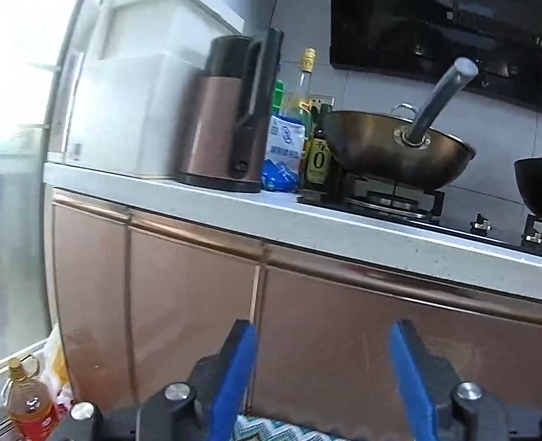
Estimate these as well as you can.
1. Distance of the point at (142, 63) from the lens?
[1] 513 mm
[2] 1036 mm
1
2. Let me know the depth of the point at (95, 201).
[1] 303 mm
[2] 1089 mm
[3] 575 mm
3
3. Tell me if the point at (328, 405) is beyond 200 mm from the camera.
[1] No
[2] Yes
2
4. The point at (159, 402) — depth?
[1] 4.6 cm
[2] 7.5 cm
2
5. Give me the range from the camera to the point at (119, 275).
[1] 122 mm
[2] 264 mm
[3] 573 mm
3
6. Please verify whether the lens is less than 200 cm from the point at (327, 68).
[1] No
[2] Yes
2
